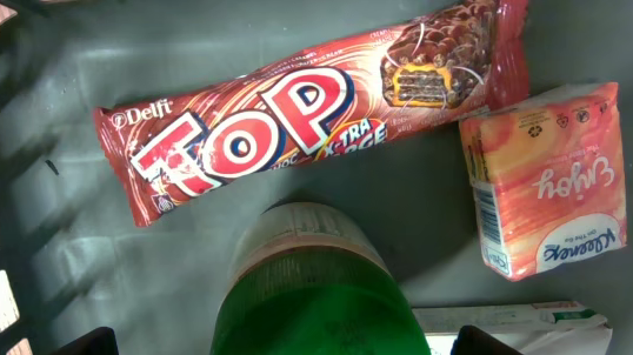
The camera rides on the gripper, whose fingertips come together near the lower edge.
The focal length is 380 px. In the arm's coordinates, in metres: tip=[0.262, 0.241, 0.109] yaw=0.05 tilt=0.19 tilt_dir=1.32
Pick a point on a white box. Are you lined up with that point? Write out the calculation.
White box: pixel (557, 333)
Spot straight below the gripper: (281, 337)
Error right in the image ≈ 0.134 m
Error up in the image ≈ -0.046 m
Image right, in the arm's axes = (cos(yaw), sin(yaw)) = (cos(0.05), sin(0.05)) = (0.999, 0.050)
Image up, in the arm's axes = (-sin(yaw), cos(yaw)) = (-0.050, 0.999)
Move = error right * image right + error up * image up = 0.134 * (0.999, 0.050) + (-0.046) * (-0.050, 0.999) = (0.136, -0.039) m
New position = tip + move = (0.262, 0.241) + (0.136, -0.039) = (0.398, 0.202) m
Distance to move = sqrt(0.136^2 + (-0.039)^2) = 0.141 m
Lined up (within 0.02 m)? 0.141 >= 0.02, so no
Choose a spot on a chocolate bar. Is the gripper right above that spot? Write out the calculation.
Chocolate bar: pixel (437, 59)
Spot straight below the gripper: (281, 337)
Error right in the image ≈ 0.064 m
Error up in the image ≈ 0.076 m
Image right, in the arm's axes = (cos(yaw), sin(yaw)) = (cos(0.05), sin(0.05)) = (0.999, 0.050)
Image up, in the arm's axes = (-sin(yaw), cos(yaw)) = (-0.050, 0.999)
Move = error right * image right + error up * image up = 0.064 * (0.999, 0.050) + 0.076 * (-0.050, 0.999) = (0.060, 0.079) m
New position = tip + move = (0.262, 0.241) + (0.060, 0.079) = (0.322, 0.320) m
Distance to move = sqrt(0.060^2 + 0.079^2) = 0.099 m
Lined up (within 0.02 m)? 0.099 >= 0.02, so no
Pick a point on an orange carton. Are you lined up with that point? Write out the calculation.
Orange carton: pixel (544, 153)
Spot straight below the gripper: (281, 337)
Error right in the image ≈ 0.104 m
Error up in the image ≈ 0.041 m
Image right, in the arm's axes = (cos(yaw), sin(yaw)) = (cos(0.05), sin(0.05)) = (0.999, 0.050)
Image up, in the arm's axes = (-sin(yaw), cos(yaw)) = (-0.050, 0.999)
Move = error right * image right + error up * image up = 0.104 * (0.999, 0.050) + 0.041 * (-0.050, 0.999) = (0.102, 0.046) m
New position = tip + move = (0.262, 0.241) + (0.102, 0.046) = (0.364, 0.287) m
Distance to move = sqrt(0.102^2 + 0.046^2) = 0.112 m
Lined up (within 0.02 m)? 0.112 >= 0.02, so no
